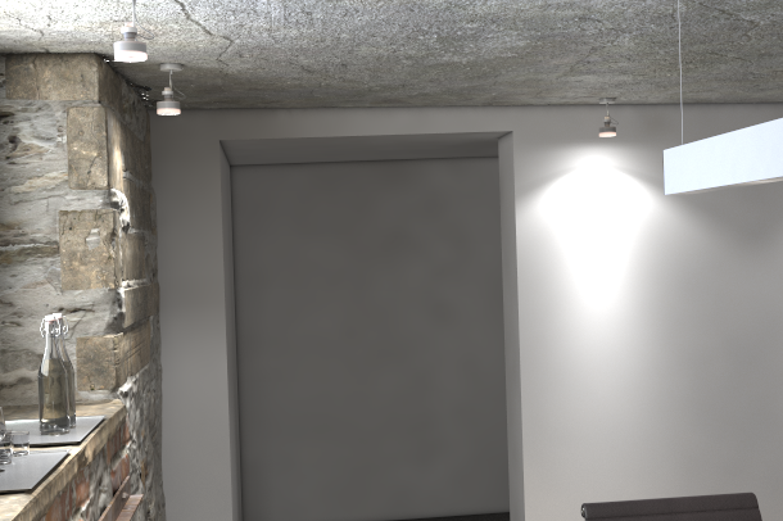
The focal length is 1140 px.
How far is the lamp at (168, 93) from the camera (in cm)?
374.8
